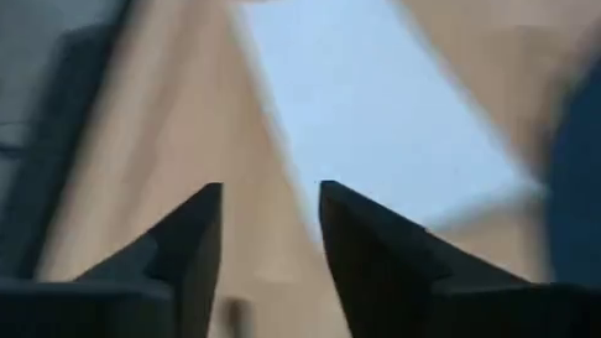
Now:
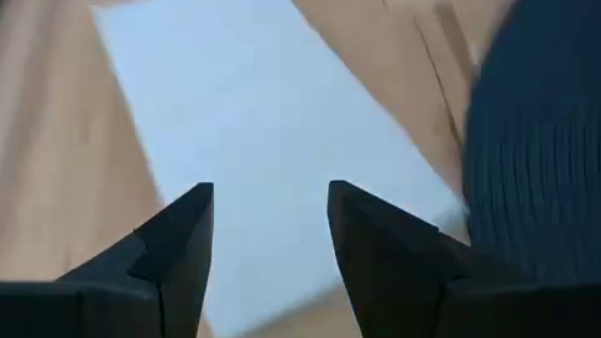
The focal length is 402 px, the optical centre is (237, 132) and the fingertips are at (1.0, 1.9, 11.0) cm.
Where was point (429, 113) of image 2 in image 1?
[520, 111]
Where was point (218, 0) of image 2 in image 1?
[340, 7]
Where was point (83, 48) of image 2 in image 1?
[220, 34]
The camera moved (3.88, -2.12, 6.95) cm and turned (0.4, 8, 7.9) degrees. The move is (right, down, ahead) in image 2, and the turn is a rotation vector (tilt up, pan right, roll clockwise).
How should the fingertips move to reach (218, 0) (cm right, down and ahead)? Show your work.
Match in image 1: (340, 7)
Lens distortion: small
Corrected for the turn = (340, 7) rotated by (-0.4, -8, -7.9) degrees = (265, 4)
Shift in x = 265 - 218 = 47 px
Pixels from centre = 265 - 237 = 28 px
Depth = (focal length * move right - pixels from centre * move ahead) / shift = (402 * 3.88 - 28 * 6.95) / 47 = (1559.76 - 194.6) / 47 = 1365.16 / 47 = 29.0 cm
Right of the camera = (x - centre x) * depth / focal length = (218 - 237) * 29.0 / 402 = -1.4 cm
Down from the camera = (y - centre y) * depth / focal length = (0 - 132) * 29.0 / 402 = -9.5 cm
From the fingertips = (right, down, depth) - fingertips = (-1.4, -9.5, 29.0) - (1.0, 1.9, 11.0) = (-2.4, -11.4, 18.0) cm
Is that point where the fingertips would close? no
